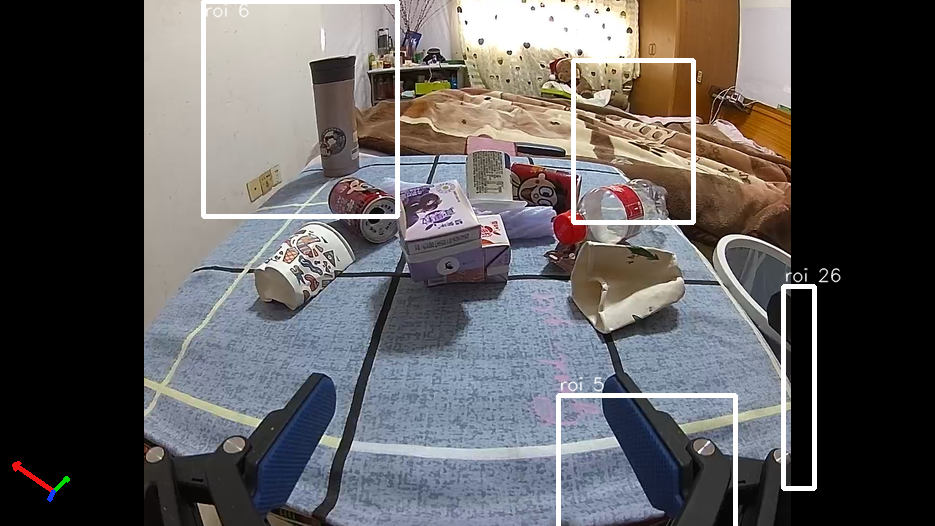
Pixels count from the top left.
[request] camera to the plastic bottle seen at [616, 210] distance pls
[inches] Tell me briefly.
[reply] Roughly 11.1 inches from the viewpoint.
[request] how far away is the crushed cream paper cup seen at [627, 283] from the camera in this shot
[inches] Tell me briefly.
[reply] About 9.1 inches.
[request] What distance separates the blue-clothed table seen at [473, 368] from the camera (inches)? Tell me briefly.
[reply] It's roughly 7.6 inches from the lens.
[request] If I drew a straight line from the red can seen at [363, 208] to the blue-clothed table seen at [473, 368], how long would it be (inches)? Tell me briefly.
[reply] Roughly 7.0 inches.
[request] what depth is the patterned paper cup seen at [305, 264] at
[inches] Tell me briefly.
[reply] The patterned paper cup seen at [305, 264] sits about 9.5 inches away.
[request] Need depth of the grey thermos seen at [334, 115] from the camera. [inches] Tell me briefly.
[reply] About 17.2 inches.
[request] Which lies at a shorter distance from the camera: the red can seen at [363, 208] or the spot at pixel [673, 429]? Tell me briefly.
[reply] It looks like the spot at pixel [673, 429] is nearer.
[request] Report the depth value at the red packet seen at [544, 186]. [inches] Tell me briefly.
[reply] It's 13.9 inches away.
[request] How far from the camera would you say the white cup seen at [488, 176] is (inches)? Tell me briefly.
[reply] 12.2 inches.
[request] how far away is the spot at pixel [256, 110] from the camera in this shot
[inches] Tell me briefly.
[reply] It's about 42.8 inches away.
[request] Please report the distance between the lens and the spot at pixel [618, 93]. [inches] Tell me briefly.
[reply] Maybe 87.7 inches.
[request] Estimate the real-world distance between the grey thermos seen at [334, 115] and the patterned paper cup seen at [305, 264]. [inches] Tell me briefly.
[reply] Around 12.2 inches, point to point.
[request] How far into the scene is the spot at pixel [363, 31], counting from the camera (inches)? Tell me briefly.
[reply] Approximately 73.4 inches.
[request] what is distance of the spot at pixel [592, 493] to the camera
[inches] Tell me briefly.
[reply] 4.7 inches.
